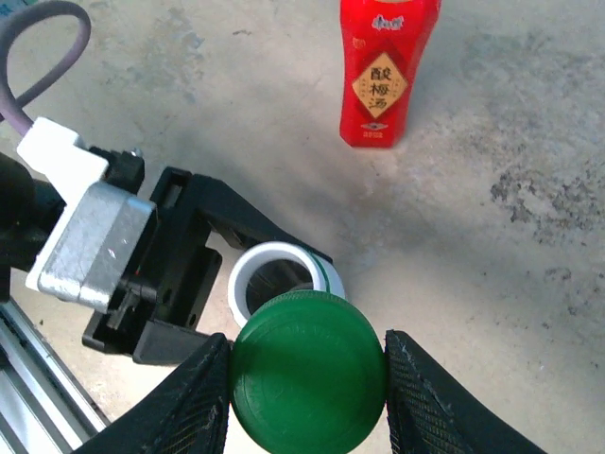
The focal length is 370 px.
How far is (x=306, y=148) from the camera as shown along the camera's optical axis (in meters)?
0.376

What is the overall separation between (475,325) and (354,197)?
0.505 ft

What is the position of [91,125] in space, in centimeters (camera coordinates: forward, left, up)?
(41.1, 23.7, 11.1)

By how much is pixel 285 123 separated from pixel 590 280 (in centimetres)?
31.5

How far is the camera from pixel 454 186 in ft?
1.147

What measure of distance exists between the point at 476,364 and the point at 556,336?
0.070 m

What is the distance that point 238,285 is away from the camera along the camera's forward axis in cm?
14.5

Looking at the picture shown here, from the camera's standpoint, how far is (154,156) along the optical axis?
39.1 centimetres

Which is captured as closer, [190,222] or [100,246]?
[100,246]

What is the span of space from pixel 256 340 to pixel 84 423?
1.079 ft

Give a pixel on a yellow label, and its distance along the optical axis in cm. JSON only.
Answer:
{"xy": [387, 71], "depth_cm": 26.0}

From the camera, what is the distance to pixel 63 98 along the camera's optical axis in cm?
42.6

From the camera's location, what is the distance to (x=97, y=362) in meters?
0.332

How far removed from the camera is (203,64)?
16.57 inches

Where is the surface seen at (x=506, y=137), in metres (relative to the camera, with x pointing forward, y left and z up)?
(0.359, -0.199, 0.085)

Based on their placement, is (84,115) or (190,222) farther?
(84,115)

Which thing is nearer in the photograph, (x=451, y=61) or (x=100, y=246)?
(x=100, y=246)

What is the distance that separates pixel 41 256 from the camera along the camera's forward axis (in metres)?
0.123

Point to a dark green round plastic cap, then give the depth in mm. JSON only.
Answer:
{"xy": [307, 370], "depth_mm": 88}
